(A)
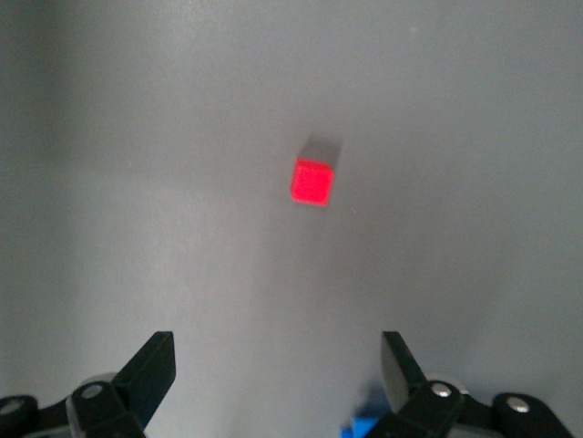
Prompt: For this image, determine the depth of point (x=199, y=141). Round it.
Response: The camera is 14 in from point (x=199, y=141).

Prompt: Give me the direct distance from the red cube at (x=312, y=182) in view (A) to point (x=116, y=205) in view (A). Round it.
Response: Roughly 8 in in a straight line.

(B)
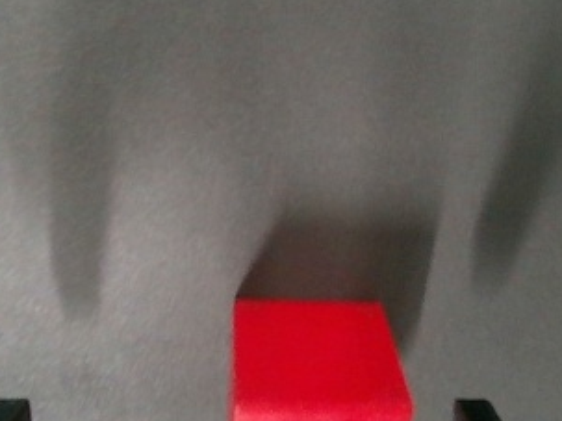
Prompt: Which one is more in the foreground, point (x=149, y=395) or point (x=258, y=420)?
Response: Point (x=258, y=420) is nearer the lens.

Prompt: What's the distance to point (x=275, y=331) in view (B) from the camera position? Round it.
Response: 6 in, roughly.

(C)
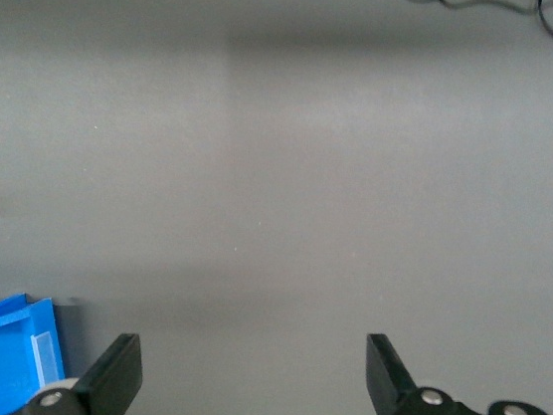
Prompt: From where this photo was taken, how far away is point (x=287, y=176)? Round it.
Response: Its depth is about 24 in.

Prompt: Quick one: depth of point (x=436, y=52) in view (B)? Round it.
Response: It's roughly 5 in from the lens.

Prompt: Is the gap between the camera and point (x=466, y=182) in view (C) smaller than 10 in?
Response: No.

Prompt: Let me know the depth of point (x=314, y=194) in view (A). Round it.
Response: Point (x=314, y=194) in view (A) sits about 14 in away.

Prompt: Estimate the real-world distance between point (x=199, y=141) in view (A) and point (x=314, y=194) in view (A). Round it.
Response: Around 5 in, point to point.

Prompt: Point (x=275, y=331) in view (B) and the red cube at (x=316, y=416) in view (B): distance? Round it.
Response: Just about 1 in.

